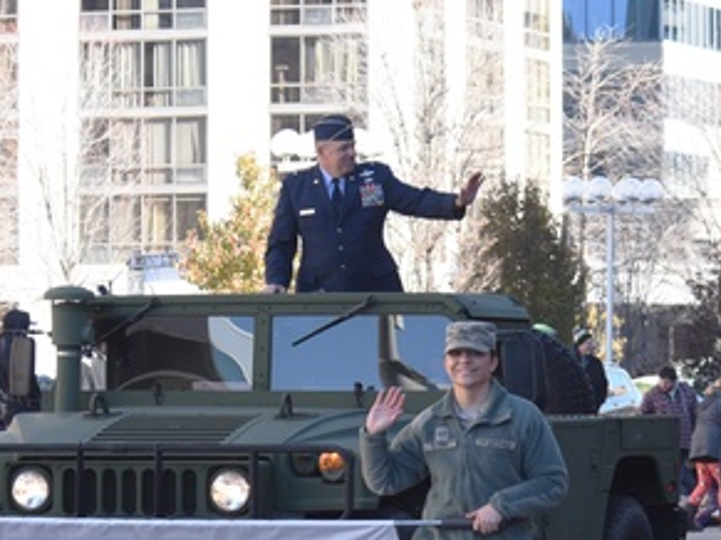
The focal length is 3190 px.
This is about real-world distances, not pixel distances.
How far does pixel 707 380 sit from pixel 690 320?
1180 cm

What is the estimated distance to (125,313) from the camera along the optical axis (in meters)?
16.0

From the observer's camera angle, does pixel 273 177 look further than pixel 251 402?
Yes

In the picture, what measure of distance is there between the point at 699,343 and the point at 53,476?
46.4m

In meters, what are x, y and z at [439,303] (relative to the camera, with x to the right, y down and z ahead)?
(0.39, 0.16, 15.53)

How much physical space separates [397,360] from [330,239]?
105 centimetres

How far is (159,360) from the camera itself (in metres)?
15.9

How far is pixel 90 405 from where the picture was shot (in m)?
15.7

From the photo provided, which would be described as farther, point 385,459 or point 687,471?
point 687,471

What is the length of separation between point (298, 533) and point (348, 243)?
3.74 m

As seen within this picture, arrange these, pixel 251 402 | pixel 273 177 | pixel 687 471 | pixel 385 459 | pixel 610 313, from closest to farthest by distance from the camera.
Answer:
pixel 385 459
pixel 251 402
pixel 687 471
pixel 610 313
pixel 273 177

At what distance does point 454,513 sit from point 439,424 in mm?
364

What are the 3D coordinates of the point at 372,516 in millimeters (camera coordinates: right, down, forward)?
(55, 1092, 14155)

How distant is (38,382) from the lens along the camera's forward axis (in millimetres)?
16101

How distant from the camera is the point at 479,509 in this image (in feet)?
37.6

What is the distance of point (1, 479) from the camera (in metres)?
14.6

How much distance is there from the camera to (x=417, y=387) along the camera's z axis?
15403 millimetres

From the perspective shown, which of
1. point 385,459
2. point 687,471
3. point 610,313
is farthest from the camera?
point 610,313

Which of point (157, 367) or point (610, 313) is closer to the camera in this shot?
point (157, 367)

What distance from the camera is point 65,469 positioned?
1453 cm

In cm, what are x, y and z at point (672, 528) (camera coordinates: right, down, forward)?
(171, 142, 1746)

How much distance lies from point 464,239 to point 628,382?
107 feet

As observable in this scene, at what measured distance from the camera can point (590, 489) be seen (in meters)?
16.0
